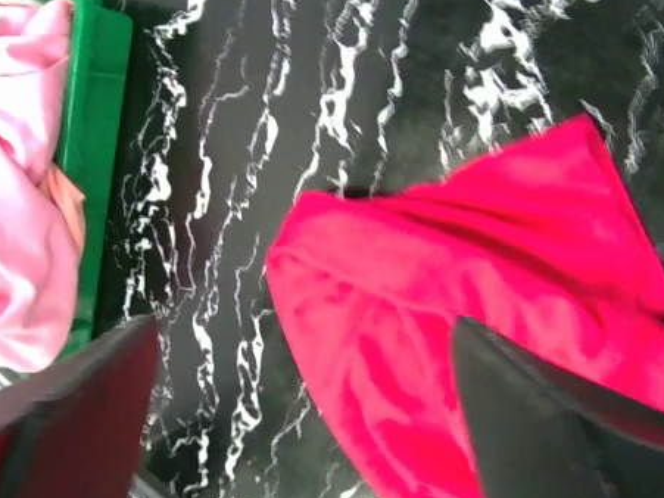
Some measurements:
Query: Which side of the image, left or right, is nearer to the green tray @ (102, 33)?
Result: left
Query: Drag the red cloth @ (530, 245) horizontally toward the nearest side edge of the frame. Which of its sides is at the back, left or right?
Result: left
